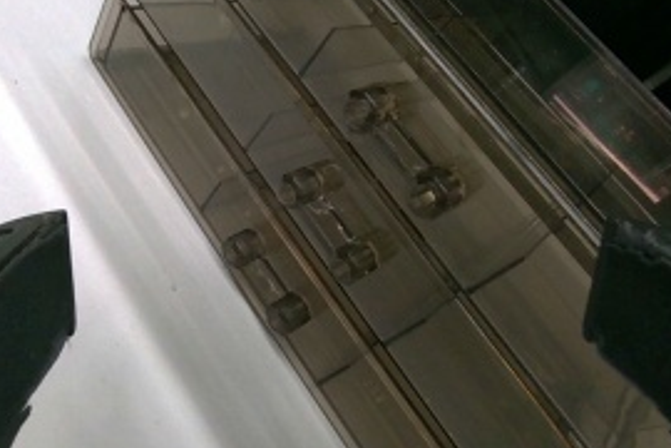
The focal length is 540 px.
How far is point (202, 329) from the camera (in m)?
0.172
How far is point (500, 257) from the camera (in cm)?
12.5
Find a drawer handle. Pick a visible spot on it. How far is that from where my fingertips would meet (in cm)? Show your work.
Where the fingertips would meet: pixel (315, 220), depth ~ 11.2 cm
Drawer handle: pixel (438, 190), depth ~ 12.1 cm
Forward = object depth - fingertip depth = 12.1 - 11.2 = 0.9 cm
Right of the fingertips ~ 2.8 cm
Down from the fingertips ~ -0.6 cm
Total distance = sqrt(forward**2 + right**2 + down**2) = sqrt(0.9**2 + 2.8**2 + (-0.6)**2) = 3.0 cm
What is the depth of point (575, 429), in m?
0.122
